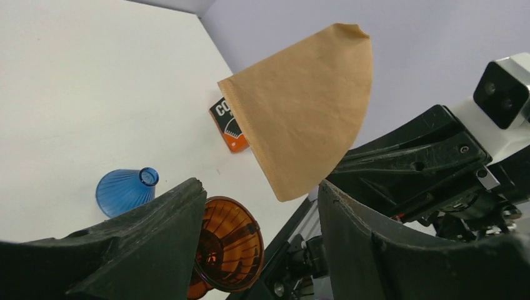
**Measure the sideways offset of the amber dripper at pixel (229, 255) from the jaws.**
4.5 cm left

**Quick one: is the brown paper coffee filter at pixel (297, 97) leftward of the tool tip? Return a boolean.**
False

**What is the projected distance from the fingertips to the brown paper coffee filter at pixel (297, 97) along the approach direction?**
About 6.5 cm

**How far ahead of the fingertips, in the direction they point, is the amber dripper at pixel (229, 255)?**
About 3.2 cm

